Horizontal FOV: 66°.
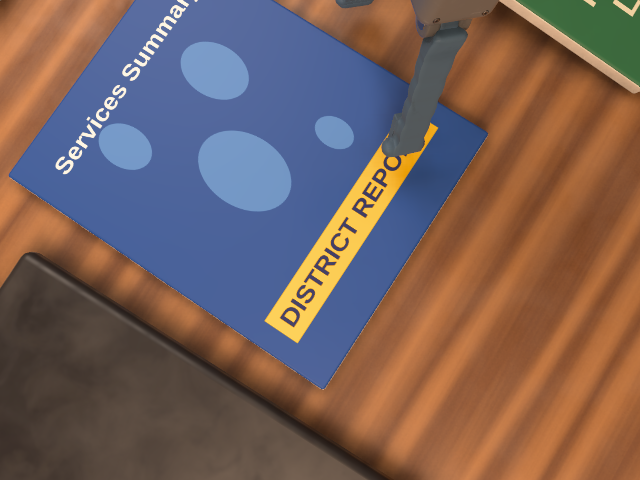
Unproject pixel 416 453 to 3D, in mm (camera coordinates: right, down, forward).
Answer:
(80, 177, 410)

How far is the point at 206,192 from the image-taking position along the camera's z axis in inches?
16.67

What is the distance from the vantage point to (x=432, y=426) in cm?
41.2

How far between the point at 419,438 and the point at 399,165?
229 mm

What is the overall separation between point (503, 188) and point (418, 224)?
0.084 metres

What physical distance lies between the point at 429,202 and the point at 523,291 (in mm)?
111

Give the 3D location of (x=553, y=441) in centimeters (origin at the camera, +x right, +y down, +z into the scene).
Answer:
(19.3, 16.7, 40.9)

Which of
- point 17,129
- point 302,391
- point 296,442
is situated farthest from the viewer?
point 17,129

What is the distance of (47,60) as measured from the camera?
451 mm

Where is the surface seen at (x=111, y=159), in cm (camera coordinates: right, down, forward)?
(-18.1, -7.0, 42.8)

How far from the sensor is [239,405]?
0.395 m

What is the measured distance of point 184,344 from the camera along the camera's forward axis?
0.423m

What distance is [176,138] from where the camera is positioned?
1.407ft

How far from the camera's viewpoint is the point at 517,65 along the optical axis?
44.2cm

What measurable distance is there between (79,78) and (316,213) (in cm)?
24.2

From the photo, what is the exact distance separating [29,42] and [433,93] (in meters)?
0.372

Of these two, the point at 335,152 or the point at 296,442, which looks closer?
the point at 296,442

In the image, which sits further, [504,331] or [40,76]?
[40,76]

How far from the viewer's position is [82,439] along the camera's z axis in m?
0.395

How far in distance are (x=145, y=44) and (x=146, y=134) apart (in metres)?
0.082

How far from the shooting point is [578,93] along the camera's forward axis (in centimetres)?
43.8

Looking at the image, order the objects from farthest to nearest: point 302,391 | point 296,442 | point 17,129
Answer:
point 17,129 > point 302,391 > point 296,442
